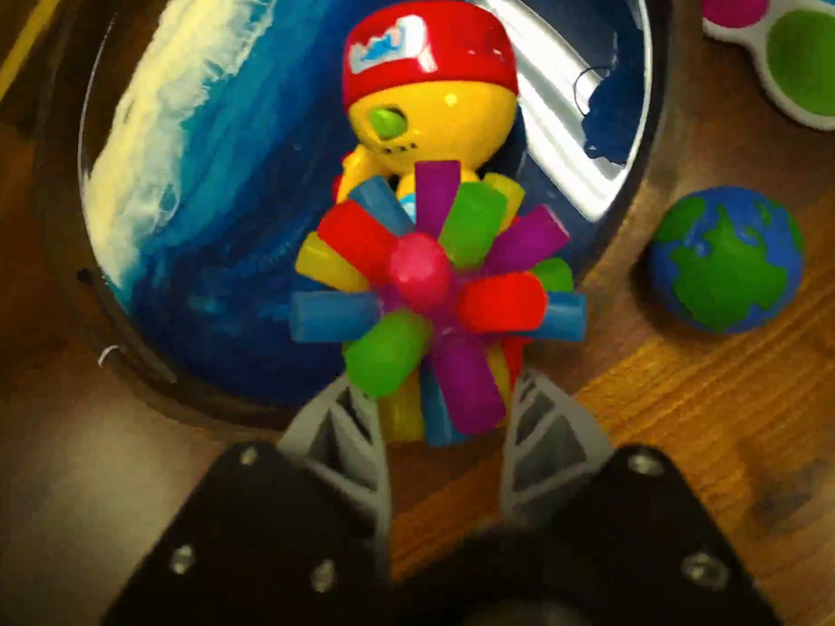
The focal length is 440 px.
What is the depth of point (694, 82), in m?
0.17
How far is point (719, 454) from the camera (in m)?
0.21
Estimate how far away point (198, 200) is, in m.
0.27
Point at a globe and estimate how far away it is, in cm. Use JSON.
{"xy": [726, 252], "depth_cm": 15.4}
